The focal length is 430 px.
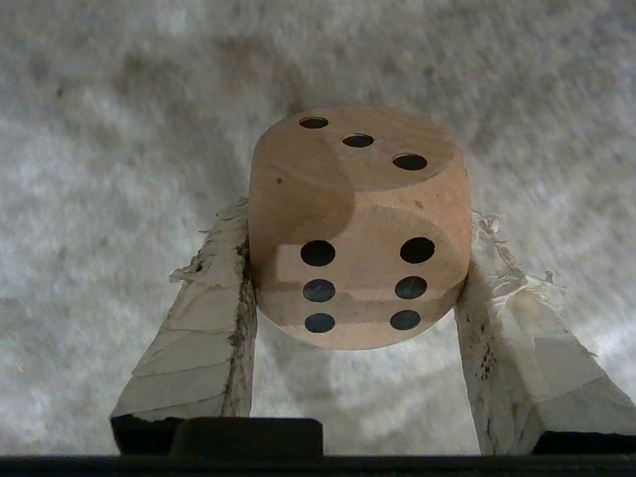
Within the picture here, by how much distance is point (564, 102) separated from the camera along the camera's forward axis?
0.128m

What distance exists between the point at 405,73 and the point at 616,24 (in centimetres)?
5.8

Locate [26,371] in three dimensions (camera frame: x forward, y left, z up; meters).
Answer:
(0.190, 0.132, -0.060)

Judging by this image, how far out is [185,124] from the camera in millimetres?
125

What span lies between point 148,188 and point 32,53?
0.047 meters

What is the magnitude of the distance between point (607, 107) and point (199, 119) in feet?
0.407

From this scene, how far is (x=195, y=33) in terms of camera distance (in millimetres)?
111

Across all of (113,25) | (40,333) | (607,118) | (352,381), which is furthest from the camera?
(352,381)

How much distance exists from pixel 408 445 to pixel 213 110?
0.219 metres

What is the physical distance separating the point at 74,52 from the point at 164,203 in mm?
50

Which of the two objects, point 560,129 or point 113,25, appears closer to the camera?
point 113,25

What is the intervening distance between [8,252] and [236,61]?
10.8 centimetres

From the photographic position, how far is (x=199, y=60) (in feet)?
0.378

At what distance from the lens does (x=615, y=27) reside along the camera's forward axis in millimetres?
116

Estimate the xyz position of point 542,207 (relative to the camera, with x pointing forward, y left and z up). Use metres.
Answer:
(0.151, -0.080, 0.011)

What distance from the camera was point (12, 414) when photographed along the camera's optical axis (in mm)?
209

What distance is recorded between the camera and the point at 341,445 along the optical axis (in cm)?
24.4

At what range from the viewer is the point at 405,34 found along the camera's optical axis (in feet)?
0.375

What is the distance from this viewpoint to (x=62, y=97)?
4.68 inches

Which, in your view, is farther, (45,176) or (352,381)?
(352,381)

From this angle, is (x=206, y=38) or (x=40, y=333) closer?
(x=206, y=38)

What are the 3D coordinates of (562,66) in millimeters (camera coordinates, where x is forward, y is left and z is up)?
(122, -70, 49)

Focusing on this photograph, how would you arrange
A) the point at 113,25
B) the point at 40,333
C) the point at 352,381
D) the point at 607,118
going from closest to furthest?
the point at 113,25
the point at 607,118
the point at 40,333
the point at 352,381
